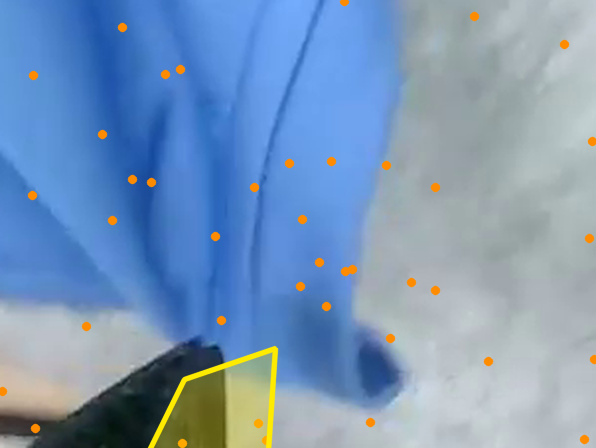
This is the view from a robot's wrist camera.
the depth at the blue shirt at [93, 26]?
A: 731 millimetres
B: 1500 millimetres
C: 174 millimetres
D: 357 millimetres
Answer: C: 174 millimetres
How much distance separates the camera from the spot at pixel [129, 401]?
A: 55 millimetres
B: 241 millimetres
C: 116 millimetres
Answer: C: 116 millimetres
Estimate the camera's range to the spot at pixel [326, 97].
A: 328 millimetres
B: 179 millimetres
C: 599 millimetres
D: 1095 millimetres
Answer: B: 179 millimetres
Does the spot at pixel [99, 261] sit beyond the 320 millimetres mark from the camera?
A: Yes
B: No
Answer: B: No
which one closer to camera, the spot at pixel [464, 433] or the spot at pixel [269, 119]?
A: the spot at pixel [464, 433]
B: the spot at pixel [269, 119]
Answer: B: the spot at pixel [269, 119]
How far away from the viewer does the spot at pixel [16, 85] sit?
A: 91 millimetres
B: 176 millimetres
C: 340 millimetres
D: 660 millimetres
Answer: B: 176 millimetres
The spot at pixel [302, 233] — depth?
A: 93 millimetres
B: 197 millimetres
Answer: B: 197 millimetres
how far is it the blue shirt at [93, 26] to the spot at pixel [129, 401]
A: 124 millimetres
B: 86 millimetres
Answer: B: 86 millimetres
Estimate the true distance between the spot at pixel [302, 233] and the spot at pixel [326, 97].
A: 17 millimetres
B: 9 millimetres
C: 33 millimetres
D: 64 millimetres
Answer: C: 33 millimetres
